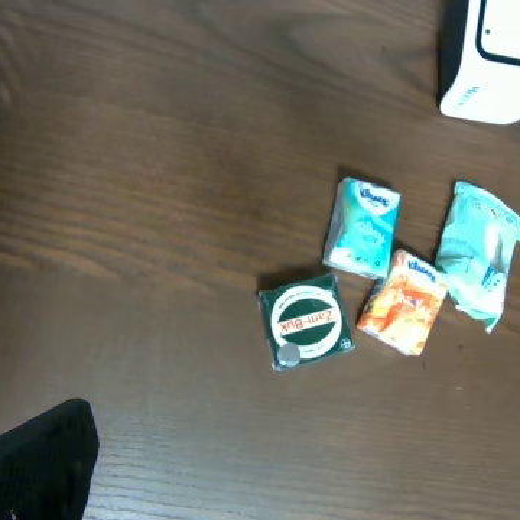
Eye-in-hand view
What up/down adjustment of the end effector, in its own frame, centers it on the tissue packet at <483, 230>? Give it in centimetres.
8.0 centimetres down
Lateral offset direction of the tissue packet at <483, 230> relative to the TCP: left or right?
right
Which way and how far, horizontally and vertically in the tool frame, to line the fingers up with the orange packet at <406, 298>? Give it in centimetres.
7.0 centimetres right and 12.0 centimetres down
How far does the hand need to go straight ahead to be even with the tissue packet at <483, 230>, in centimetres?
30.1 centimetres
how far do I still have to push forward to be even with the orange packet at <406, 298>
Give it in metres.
0.254 metres
